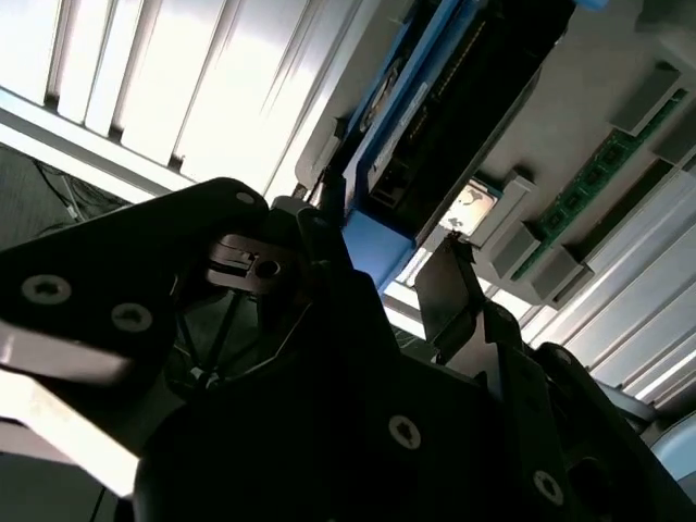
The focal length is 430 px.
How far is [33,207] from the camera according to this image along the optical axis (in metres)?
1.20

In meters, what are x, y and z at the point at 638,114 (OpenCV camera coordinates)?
(0.160, -0.079, 0.232)

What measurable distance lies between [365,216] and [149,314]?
0.226ft

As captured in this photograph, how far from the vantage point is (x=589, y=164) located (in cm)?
26.1

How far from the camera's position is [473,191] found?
0.26 metres

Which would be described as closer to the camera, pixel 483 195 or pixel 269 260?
pixel 269 260

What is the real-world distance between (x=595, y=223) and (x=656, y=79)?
0.09m

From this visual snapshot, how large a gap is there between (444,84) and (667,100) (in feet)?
0.61

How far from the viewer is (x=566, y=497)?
0.07 metres

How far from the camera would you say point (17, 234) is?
4.061 feet

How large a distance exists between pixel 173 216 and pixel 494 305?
8.6 centimetres

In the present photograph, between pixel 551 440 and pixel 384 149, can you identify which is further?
pixel 384 149

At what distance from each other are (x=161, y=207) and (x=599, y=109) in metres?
0.26

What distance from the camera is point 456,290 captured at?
0.13m

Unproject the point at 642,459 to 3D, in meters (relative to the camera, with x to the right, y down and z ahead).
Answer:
(0.063, 0.043, 0.091)

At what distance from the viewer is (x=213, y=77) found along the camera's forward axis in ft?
0.83

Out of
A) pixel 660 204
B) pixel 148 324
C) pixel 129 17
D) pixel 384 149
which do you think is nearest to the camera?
pixel 148 324

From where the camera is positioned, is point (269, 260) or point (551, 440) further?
point (269, 260)

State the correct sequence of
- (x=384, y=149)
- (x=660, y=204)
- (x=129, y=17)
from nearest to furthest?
(x=384, y=149), (x=129, y=17), (x=660, y=204)

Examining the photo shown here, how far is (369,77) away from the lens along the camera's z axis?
0.801 feet

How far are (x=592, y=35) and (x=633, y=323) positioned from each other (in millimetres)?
218

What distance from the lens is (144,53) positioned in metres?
0.25

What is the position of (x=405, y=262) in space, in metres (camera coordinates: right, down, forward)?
(0.018, 0.001, 0.129)
